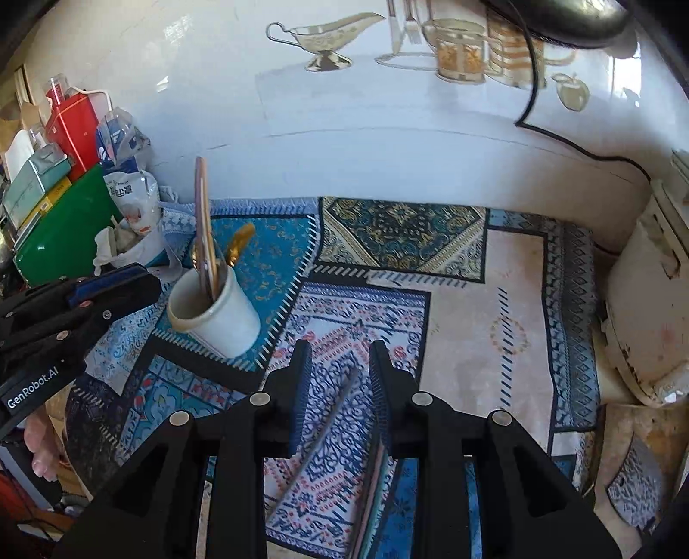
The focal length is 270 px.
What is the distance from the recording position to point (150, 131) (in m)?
0.336

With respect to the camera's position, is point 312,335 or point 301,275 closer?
point 312,335

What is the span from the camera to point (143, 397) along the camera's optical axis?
28.6 centimetres

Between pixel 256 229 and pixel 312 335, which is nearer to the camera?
pixel 312 335

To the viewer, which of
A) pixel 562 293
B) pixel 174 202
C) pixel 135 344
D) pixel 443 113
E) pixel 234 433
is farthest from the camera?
pixel 174 202

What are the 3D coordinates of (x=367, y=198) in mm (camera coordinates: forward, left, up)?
(364, -44, 123)

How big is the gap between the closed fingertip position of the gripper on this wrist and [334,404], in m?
0.159

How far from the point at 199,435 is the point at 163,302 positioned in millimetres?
425

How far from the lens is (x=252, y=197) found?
16.66 inches

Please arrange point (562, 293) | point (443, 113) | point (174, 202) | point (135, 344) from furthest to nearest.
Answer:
point (174, 202) > point (135, 344) > point (562, 293) > point (443, 113)

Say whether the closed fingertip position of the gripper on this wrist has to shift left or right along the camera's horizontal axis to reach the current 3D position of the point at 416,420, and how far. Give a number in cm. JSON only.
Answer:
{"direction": "right", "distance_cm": 2.2}

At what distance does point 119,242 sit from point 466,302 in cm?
62.3

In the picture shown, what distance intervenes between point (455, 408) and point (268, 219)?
38.8cm

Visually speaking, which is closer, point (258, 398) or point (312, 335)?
point (258, 398)

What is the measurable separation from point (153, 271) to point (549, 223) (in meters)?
0.622

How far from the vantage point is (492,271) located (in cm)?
32.3

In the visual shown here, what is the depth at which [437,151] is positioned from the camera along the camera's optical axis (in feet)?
0.906

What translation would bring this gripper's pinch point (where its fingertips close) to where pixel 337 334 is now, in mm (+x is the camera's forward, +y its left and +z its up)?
(183, 1, -23)

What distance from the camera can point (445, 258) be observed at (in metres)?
0.349

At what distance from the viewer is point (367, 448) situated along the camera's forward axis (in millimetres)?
225

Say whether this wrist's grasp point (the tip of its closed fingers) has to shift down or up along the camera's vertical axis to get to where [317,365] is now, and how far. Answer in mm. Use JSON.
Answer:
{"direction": "down", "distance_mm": 55}

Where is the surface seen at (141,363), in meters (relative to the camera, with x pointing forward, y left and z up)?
(0.324, 0.309, -0.125)

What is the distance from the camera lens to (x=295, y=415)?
0.077m

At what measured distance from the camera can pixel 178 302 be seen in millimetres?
275

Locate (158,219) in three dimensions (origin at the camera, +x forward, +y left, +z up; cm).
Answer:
(37.0, 30.4, 11.1)

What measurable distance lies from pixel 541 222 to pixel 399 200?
0.212 metres

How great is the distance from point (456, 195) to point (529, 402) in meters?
0.273
